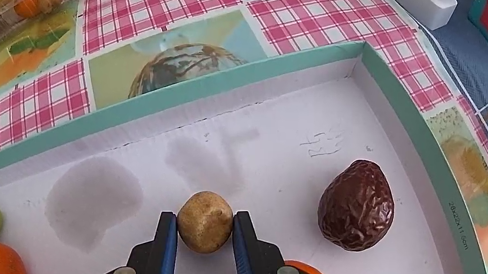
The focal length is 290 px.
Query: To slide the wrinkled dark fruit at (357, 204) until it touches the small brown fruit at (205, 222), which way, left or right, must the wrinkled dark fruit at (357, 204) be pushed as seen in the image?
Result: Left.
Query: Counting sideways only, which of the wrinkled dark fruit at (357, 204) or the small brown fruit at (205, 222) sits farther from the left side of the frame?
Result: The wrinkled dark fruit.
